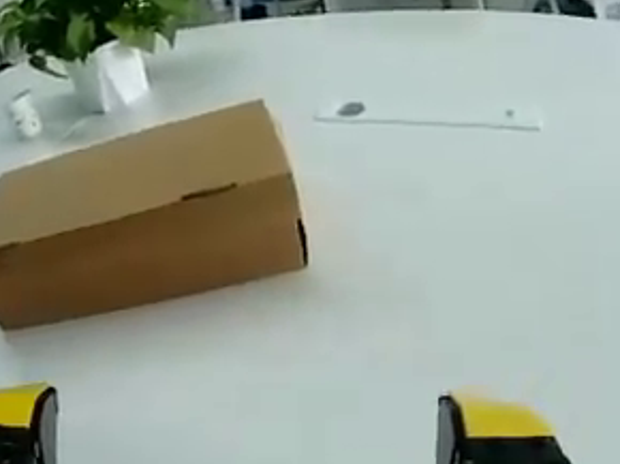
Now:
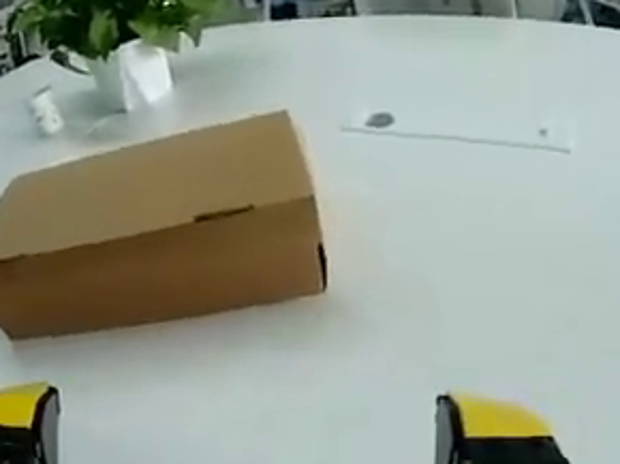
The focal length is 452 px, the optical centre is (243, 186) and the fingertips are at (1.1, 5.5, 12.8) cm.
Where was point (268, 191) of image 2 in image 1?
[249, 171]
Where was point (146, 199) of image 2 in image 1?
[132, 185]
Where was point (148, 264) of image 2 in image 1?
[135, 247]
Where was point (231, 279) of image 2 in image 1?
[215, 259]
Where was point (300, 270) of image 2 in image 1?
[281, 247]
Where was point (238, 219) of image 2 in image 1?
[222, 197]
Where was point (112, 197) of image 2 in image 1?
[99, 185]
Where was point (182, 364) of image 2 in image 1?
[172, 344]
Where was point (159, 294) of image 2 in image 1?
[147, 276]
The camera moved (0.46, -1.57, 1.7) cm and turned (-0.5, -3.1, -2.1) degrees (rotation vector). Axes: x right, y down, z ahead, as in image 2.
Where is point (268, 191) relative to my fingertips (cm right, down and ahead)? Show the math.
Same point in image 1: (249, 171)
Lens distortion: small
With the camera's turn undone = (249, 171) rotated by (0.5, 3.1, 2.1) degrees = (274, 168)
Parallax in y = 168 − 191 = -23 px
Pixels from centre = 168 − 186 = -18 px
Depth = (focal length × move down − pixels from centre × move ahead) / parallax = (452 × (-1.57) − (-18) × 1.7) / (-23) = (-709.64 − (-30.6)) / (-23) = -679.04 / (-23) = 29.5 cm
Right of the camera = (x − centre x) × depth / focal length = (268 − 243) × 29.5 / 452 = 1.6 cm
Down from the camera = (y − centre y) × depth / focal length = (191 − 186) × 29.5 / 452 = 0.3 cm
Offset = (right, down, depth) − fingertips = (1.6, 0.3, 29.5) − (1.1, 5.5, 12.8) = (0.5, -5.2, 16.7) cm
Would the fingertips close on that exact spot? no
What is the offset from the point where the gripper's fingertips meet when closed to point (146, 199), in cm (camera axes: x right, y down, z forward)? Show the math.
Same point in image 1: (132, 185)
Lens distortion: small
With the camera's turn undone = (132, 185) rotated by (0.5, 3.1, 2.1) degrees = (158, 178)
Parallax in y = 178 − 199 = -21 px
Pixels from centre = 178 − 186 = -8 px
Depth = (focal length × move down − pixels from centre × move ahead) / parallax = (452 × (-1.57) − (-8) × 1.7) / (-21) = (-709.64 − (-13.6)) / (-21) = -696.04 / (-21) = 33.1 cm
Right of the camera = (x − centre x) × depth / focal length = (146 − 243) × 33.1 / 452 = -7.1 cm
Down from the camera = (y − centre y) × depth / focal length = (199 − 186) × 33.1 / 452 = 1.0 cm
Offset = (right, down, depth) − fingertips = (-7.1, 1.0, 33.1) − (1.1, 5.5, 12.8) = (-8.2, -4.5, 20.3) cm
Would the fingertips close on that exact spot? no
